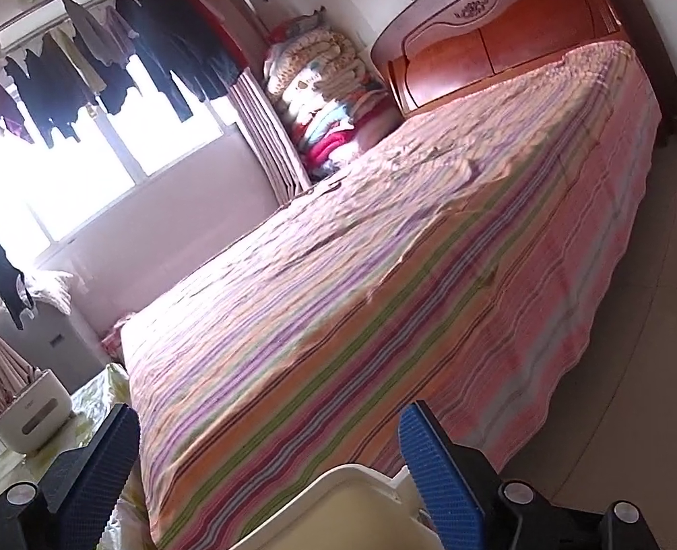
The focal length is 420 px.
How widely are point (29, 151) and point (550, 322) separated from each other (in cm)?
306.2

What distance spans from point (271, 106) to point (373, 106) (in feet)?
2.606

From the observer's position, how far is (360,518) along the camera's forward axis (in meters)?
0.252

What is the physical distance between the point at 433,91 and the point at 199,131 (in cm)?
174.3

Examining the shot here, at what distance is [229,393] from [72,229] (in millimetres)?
2591

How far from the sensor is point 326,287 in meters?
0.598

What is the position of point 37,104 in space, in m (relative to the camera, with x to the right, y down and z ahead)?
(-1.714, -1.067, 1.827)

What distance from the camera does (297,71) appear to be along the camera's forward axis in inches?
98.53

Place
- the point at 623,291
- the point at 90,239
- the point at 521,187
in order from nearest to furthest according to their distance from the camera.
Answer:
the point at 521,187, the point at 623,291, the point at 90,239

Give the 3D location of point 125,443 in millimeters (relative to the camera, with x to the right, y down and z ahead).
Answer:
(-54, 43, 91)

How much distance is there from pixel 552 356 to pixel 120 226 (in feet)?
8.959

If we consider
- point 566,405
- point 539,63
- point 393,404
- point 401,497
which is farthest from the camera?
point 539,63

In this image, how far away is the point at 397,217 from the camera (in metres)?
0.719

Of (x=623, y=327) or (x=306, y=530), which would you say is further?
(x=623, y=327)

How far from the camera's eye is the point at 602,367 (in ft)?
2.442

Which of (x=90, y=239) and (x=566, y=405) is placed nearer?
(x=566, y=405)

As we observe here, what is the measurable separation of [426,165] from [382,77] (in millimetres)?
1834

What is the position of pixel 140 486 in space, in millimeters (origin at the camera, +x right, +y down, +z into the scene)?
(-252, 278, 448)

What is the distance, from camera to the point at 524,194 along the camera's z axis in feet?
2.069

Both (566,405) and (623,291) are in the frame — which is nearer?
(566,405)

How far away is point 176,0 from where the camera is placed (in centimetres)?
214.6

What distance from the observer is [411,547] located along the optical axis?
0.253 m

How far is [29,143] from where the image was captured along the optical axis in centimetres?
199.1
